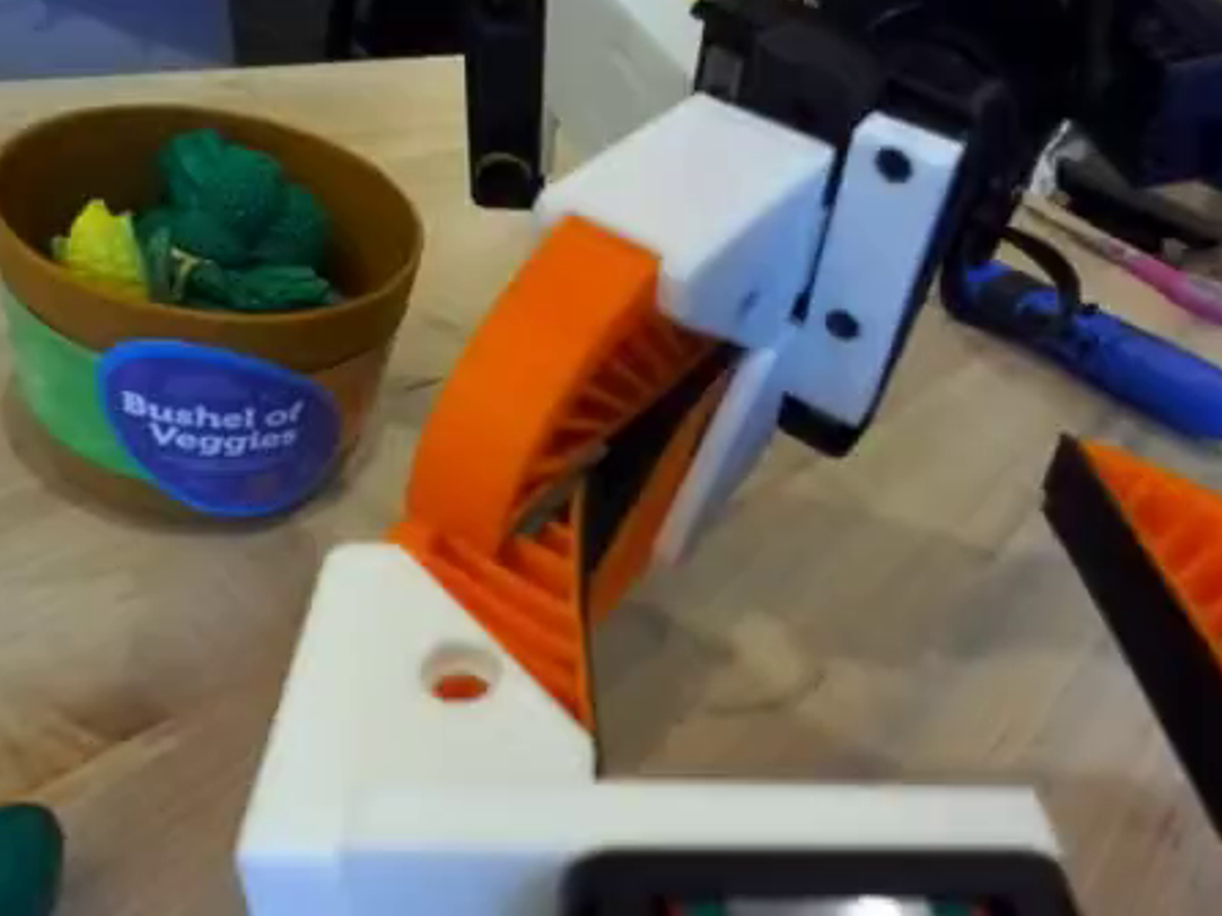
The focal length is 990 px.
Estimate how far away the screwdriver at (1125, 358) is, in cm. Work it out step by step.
Real size: about 4.2 cm
Opposite edges: (1108, 393), (1139, 332)
Size in the image = sqrt((1139 - 1108)^2 + (393 - 332)^2) = 68 px
Depth = focal length * real size / size in the image = 990 * 4.2 / 68 = 61.1 cm
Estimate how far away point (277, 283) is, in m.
0.313
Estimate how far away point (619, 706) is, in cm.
34.1
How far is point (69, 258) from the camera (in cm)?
29.6
